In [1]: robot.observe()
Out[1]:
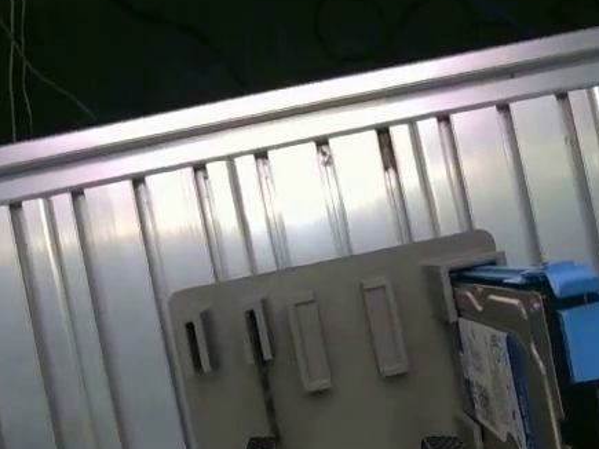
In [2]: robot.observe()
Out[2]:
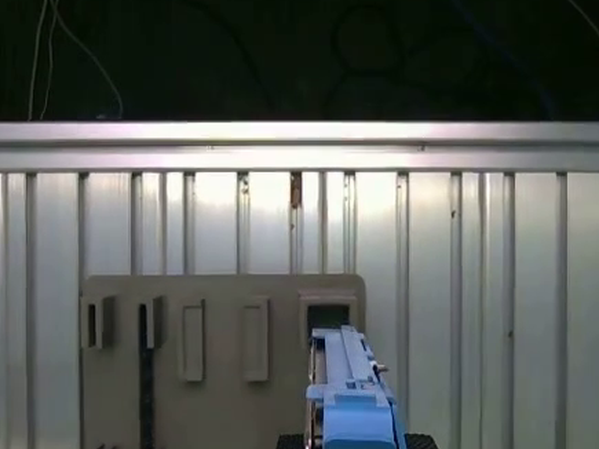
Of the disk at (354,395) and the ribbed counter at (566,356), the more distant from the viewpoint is the ribbed counter.
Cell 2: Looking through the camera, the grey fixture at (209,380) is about 39.4cm away.
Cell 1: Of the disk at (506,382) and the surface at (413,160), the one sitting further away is the surface at (413,160).
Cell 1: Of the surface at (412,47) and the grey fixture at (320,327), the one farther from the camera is the surface at (412,47).
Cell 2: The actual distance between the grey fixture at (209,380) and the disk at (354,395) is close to 27.2cm.
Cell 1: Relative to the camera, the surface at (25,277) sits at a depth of 35.0cm.
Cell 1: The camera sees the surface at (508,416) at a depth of 24.4cm.
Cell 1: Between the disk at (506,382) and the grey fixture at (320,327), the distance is 12.0cm.
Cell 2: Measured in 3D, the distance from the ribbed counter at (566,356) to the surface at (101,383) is 34.5cm.
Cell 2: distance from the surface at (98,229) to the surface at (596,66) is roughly 120.3cm
